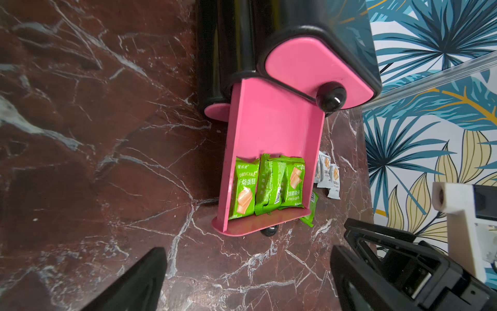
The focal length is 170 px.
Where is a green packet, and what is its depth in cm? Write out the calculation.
Location: (246, 176)
Endpoints: (241, 217), (247, 162)
Span in pixels = sqrt((247 - 241)^2 + (217 - 162)^2) = 55 px
True span ≈ 6.5 cm
Depth = focal length * true span / span in pixels = 170 * 6.5 / 55 = 20.1 cm
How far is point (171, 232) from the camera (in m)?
0.206
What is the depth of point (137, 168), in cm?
19.5
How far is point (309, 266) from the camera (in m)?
0.362
